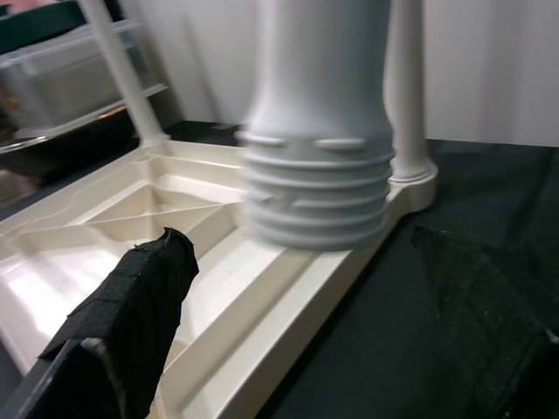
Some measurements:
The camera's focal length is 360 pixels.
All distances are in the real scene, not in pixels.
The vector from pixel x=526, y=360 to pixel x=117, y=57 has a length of 63.7 cm.
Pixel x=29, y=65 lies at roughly 60.8 cm from the camera.
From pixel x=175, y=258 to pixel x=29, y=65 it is 70.5 cm.
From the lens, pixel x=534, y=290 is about 6.5 cm away.
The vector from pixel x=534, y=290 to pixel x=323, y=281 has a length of 18.3 cm.
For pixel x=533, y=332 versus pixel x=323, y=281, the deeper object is pixel x=323, y=281.
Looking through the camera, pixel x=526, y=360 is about 6.1 cm away.
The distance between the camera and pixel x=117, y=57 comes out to 55.7 cm.
